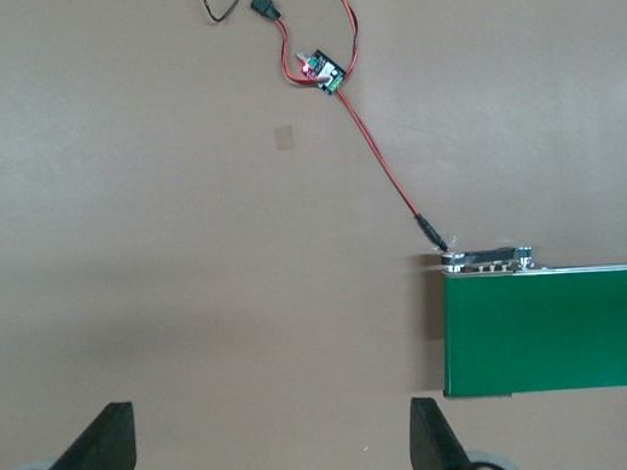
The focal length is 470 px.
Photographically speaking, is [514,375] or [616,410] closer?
[514,375]

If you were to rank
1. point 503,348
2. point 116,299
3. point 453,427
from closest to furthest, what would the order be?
point 503,348, point 116,299, point 453,427

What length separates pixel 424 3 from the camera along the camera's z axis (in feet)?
1.931

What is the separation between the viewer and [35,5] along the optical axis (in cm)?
56.7

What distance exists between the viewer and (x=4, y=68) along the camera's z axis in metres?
0.573

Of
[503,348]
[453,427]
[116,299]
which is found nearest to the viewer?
[503,348]

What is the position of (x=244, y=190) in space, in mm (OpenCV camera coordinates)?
(-89, -58, 605)

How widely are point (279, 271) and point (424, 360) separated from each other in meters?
0.233

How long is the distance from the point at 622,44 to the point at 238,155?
0.517 metres

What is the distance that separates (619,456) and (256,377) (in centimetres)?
52.8

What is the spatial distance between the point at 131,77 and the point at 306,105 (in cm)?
22.4

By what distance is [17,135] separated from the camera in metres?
0.583

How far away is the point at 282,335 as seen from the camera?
62.9cm

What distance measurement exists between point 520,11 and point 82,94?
1.854 ft

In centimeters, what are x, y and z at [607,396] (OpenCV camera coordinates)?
(41.2, 22.7, 66.0)

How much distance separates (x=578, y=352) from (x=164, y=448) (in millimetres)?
554

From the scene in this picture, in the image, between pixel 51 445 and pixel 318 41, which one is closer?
pixel 318 41

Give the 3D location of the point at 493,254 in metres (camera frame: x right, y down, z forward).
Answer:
(0.220, 0.024, 0.575)

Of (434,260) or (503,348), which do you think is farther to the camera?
(434,260)

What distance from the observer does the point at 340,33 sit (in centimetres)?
58.8

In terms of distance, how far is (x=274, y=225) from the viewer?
61.2 cm

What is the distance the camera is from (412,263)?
626 mm

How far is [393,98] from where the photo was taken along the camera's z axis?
600 mm
